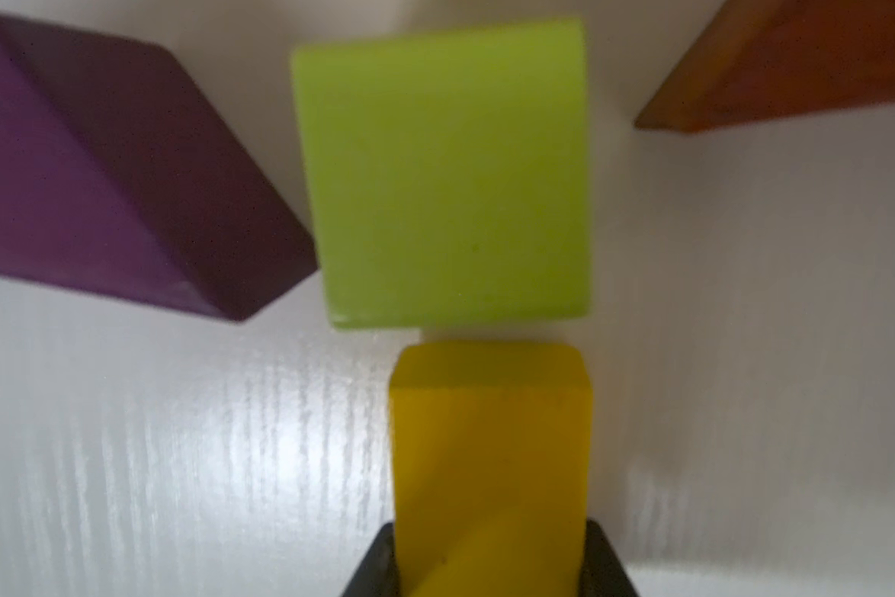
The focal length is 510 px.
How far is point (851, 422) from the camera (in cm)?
9.4
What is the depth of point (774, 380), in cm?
9.3
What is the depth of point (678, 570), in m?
0.102
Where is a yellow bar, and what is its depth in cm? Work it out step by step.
Position in the image: (460, 540)
Edges: (396, 535), (583, 535)
Size in the image = 583 - 396 = 187 px
Real size ≈ 2.8 cm
Distance from the camera = focal length * real size / size in the image = 510 * 2.8 / 187 = 7.6 cm
